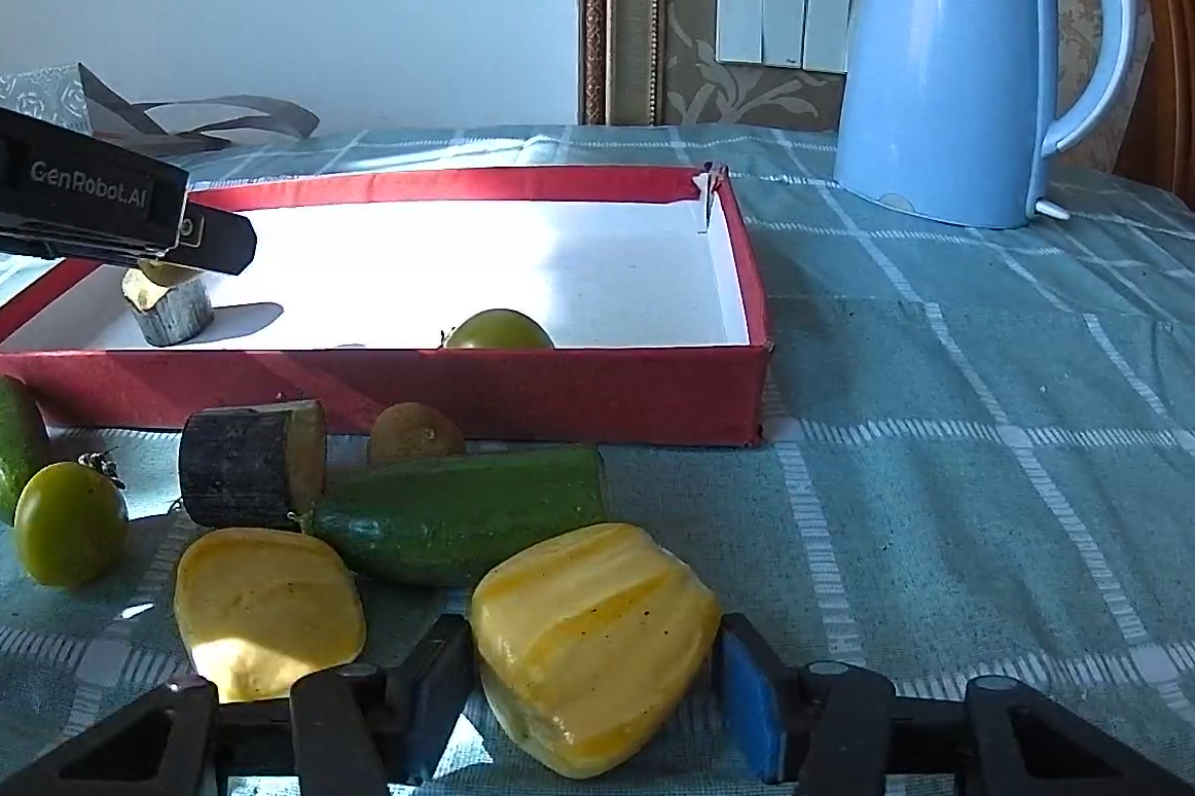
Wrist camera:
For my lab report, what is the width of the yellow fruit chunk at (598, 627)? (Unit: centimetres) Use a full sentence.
Side to side, the width of the yellow fruit chunk at (598, 627) is about 4.0 cm.
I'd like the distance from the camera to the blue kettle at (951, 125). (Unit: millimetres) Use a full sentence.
From the viewpoint of this photo, the blue kettle at (951, 125) is 425 mm away.
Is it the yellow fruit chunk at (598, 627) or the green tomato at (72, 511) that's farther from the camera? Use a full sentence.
Between the yellow fruit chunk at (598, 627) and the green tomato at (72, 511), the greater distance from the camera belongs to the green tomato.
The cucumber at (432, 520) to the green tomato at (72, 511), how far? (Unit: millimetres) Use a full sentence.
The actual distance between the cucumber at (432, 520) and the green tomato at (72, 511) is close to 101 mm.
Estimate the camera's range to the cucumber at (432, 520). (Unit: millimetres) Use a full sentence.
The cucumber at (432, 520) appears at a camera distance of 173 mm.
